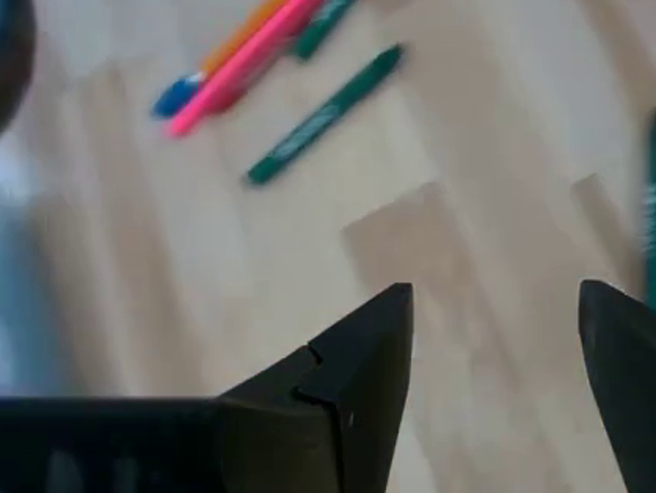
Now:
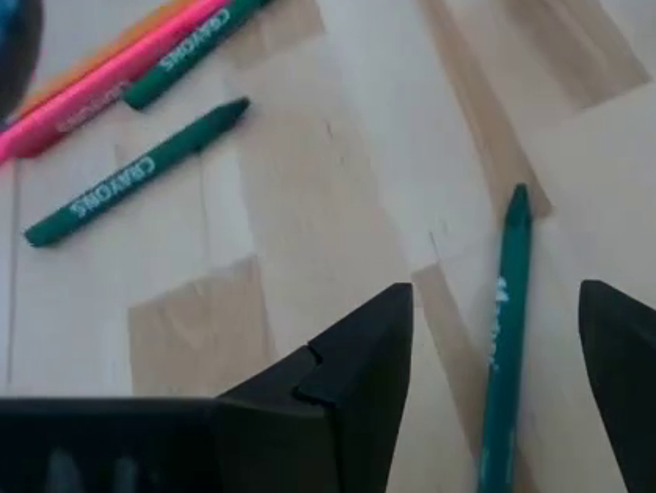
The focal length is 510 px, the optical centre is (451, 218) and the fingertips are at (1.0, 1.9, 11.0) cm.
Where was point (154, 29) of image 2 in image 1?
out of view
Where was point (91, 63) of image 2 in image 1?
[256, 22]
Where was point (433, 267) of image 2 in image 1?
[590, 178]
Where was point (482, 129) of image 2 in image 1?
[620, 55]
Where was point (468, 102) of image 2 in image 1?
[604, 31]
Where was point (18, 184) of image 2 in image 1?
[217, 136]
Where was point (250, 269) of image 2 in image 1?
[433, 192]
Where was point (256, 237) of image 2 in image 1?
[433, 165]
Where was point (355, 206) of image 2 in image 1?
[514, 132]
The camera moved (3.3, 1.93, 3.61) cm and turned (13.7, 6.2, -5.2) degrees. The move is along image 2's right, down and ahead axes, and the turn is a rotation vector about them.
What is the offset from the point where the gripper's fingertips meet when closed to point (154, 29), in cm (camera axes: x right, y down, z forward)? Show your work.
In image 1: out of view, so can't triangulate
Estimated depth ≈ 19.8 cm
Right of the camera ≈ -11.7 cm
Down from the camera ≈ -7.5 cm
Offset = (right, down, depth) − fingertips = (-11.7, -7.5, 19.8) − (1.0, 1.9, 11.0) = (-12.7, -9.4, 8.8) cm
If I closed now, would that point be between the fingertips? no
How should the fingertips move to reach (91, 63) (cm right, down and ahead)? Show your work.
In image 1: (256, 22)
Lens distortion: small
Without the rotation = (256, 22) rotated by (-13.7, -6.2, 5.2) degrees = (218, 128)
Shift in x = 218 − 91 = 127 px
Pixels from centre = 218 − 451 = -233 px
Depth = (focal length × move right − pixels from centre × move ahead) ÷ shift = (510 × 3.3 − (-233) × 3.61) ÷ 127 = (1683 − (-841.13)) ÷ 127 = 2524.13 ÷ 127 = 19.9 cm
Right of the camera ≈ -14.3 cm
Down from the camera ≈ -6.1 cm
Offset = (right, down, depth) − fingertips = (-14.3, -6.1, 19.9) − (1.0, 1.9, 11.0) = (-15.3, -8.0, 8.9) cm
If I closed now, would that point be between the fingertips? no
